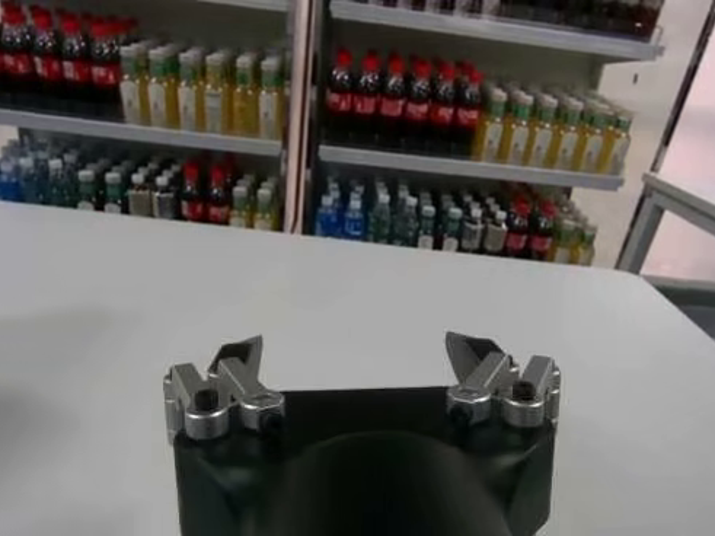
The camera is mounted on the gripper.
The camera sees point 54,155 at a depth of 142.5cm.
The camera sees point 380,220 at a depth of 140.8cm.
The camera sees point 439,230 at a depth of 143.7cm.
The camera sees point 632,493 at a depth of 28.4cm.
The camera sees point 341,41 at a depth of 148.9cm.
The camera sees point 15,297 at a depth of 39.2cm.
